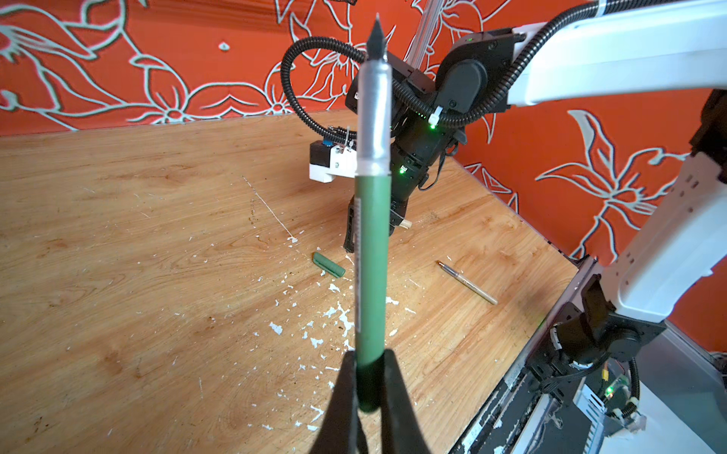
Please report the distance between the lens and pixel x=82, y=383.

0.260 meters.

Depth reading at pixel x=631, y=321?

0.333 meters.

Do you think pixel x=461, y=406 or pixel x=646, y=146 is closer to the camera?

Pixel x=461, y=406.

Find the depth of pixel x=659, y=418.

0.404 meters.

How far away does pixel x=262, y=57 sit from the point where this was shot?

0.592 meters.

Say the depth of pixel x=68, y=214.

0.362 meters.

